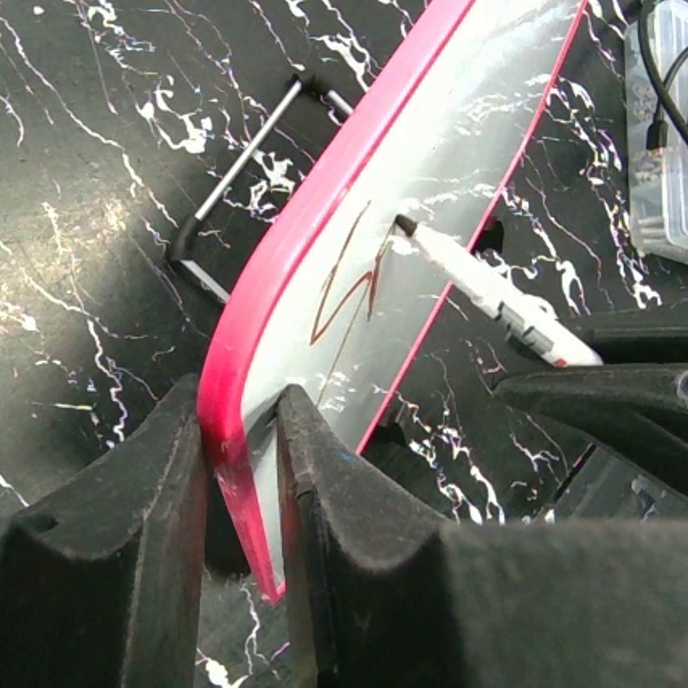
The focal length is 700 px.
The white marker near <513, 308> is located 8.0 cm from the end effector's fingertips.
